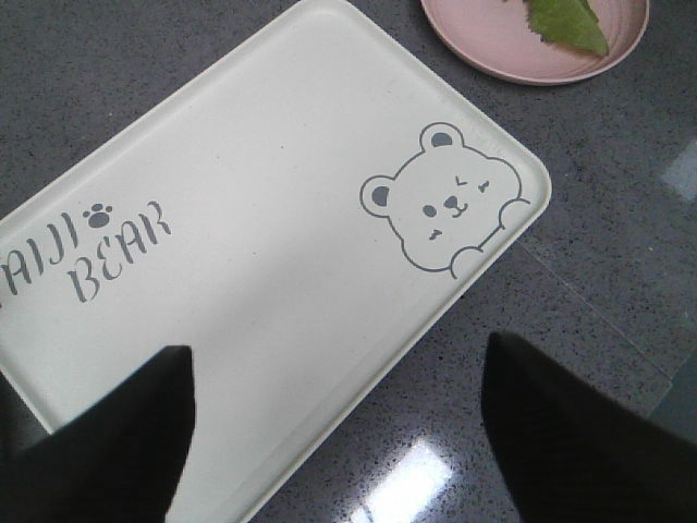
<question>If a perception system reported the leaf's side relative to the gripper in the camera view with left and right swapped by a bug, which side would it report, left or right?</question>
<answer>left</answer>
<question>If the hand sits mid-frame, which side of it, right or left, has more room to spare because of the leaf?</question>
<answer>left</answer>
